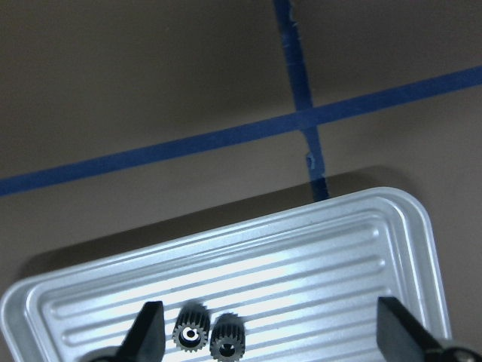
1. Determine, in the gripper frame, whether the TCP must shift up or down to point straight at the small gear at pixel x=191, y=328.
In the gripper's own frame, pointing straight at the small gear at pixel x=191, y=328 requires the gripper to move down.
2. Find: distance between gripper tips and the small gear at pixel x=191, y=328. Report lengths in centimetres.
The fingertips are 7.4 centimetres from the small gear at pixel x=191, y=328.
